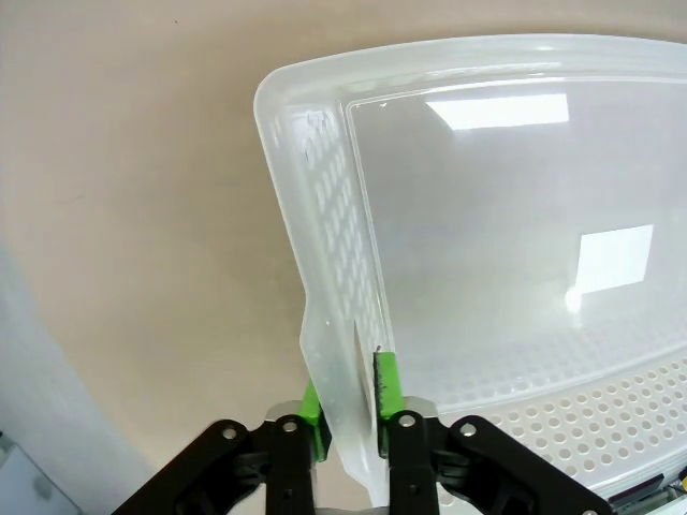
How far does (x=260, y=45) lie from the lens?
13.6 centimetres

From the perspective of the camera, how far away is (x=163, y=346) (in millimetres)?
210

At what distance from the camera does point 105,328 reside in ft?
0.68

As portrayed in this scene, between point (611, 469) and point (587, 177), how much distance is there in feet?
0.55

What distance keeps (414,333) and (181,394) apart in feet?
0.50

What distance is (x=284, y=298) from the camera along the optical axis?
0.625 ft

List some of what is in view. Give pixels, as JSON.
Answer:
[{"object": "basket wall", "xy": [323, 225]}]

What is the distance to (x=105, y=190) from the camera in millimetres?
167

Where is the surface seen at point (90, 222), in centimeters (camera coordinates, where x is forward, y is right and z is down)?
(17.5, -13.3, -2.1)

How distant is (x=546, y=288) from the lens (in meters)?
0.18

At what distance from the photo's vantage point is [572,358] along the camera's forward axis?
20.1cm

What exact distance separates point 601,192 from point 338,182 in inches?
4.92

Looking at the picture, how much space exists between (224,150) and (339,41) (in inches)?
2.61

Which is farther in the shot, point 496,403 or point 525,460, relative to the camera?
point 496,403

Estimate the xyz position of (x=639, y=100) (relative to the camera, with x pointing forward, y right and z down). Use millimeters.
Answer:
(132, 138, -76)

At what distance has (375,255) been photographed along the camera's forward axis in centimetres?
17.6

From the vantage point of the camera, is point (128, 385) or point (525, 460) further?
point (128, 385)

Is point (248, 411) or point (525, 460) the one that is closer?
point (525, 460)
